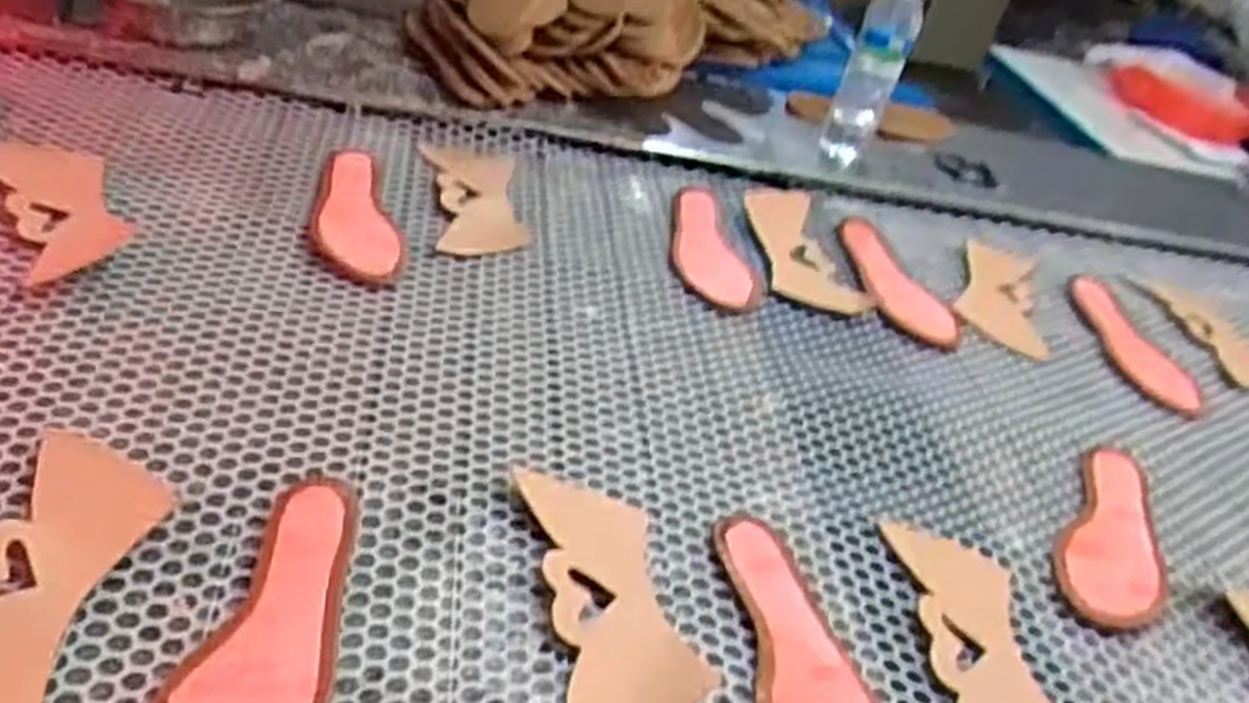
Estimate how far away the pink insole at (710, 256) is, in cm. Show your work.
Endpoints: (679, 190), (745, 311)
Actual size: about 13.4 cm
Size in pixels = sqrt((745 - 679)^2 + (311 - 190)^2) = 138 px
Focal length: about 1040 px
Distance = focal length * actual size / size in pixels = 1040 * 13.4 / 138 = 101.0 cm
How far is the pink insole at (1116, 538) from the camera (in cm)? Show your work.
Endpoints: (1092, 450), (1131, 629)
Actual size: about 14.0 cm
Size in pixels = sqrt((1131 - 1092)^2 + (629 - 450)^2) = 183 px
Distance = focal length * actual size / size in pixels = 1040 * 14.0 / 183 = 79.6 cm
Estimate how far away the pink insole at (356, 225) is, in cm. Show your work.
Endpoints: (333, 154), (383, 285)
Actual size: about 12.2 cm
Size in pixels = sqrt((383 - 333)^2 + (285 - 154)^2) = 140 px
Distance = focal length * actual size / size in pixels = 1040 * 12.2 / 140 = 90.6 cm
